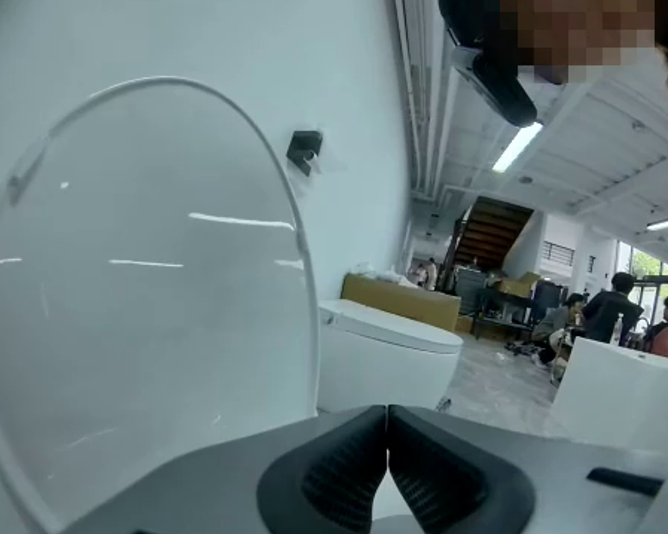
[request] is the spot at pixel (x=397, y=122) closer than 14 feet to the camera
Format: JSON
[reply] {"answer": true}
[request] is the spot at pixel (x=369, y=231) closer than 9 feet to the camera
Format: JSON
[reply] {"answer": true}
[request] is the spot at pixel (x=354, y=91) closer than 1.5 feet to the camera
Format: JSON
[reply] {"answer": false}
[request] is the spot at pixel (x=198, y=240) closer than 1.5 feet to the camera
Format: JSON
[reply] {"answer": true}
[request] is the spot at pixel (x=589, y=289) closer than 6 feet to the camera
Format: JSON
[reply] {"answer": false}
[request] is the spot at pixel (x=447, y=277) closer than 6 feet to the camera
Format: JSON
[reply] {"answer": false}
